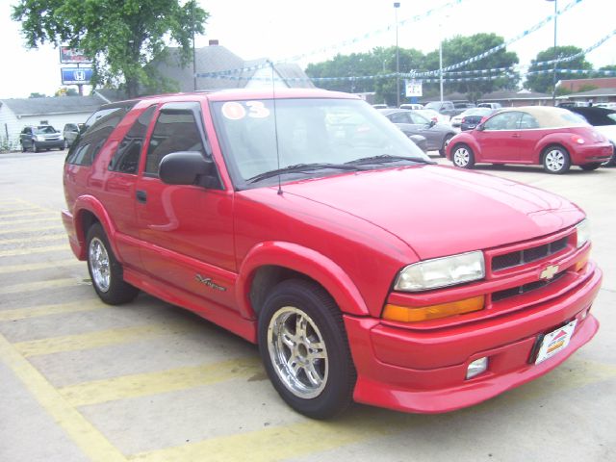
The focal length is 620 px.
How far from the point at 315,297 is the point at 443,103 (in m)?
48.6

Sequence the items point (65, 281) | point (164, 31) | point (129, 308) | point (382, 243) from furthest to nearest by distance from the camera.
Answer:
point (164, 31) > point (65, 281) > point (129, 308) > point (382, 243)

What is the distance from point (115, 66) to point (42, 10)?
27.7ft

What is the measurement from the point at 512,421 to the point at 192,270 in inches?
85.4

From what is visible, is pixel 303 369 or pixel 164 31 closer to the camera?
pixel 303 369

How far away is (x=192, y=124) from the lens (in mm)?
4246

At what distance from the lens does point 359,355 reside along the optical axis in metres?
2.98

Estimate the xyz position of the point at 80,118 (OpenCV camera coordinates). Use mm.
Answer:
(-20684, -10189, 56719)

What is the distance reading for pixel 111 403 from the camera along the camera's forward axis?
3705mm

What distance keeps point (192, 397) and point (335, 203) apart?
149 cm

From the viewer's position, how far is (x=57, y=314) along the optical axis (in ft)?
18.1

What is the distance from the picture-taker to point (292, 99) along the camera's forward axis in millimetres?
4457

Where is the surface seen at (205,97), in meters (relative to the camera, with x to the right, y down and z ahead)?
(-0.70, -0.91, 4.27)

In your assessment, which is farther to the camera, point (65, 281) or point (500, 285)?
point (65, 281)

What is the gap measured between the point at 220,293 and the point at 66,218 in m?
3.00

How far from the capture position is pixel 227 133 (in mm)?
4031

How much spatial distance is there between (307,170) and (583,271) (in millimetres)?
1746

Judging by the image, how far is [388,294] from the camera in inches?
114

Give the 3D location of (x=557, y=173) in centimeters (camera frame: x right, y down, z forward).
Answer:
(562, -129, 1405)

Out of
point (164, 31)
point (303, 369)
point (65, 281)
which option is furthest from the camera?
point (164, 31)

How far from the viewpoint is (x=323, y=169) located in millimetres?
3957

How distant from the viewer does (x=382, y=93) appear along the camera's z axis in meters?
73.9

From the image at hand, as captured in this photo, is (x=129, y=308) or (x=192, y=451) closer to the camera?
(x=192, y=451)
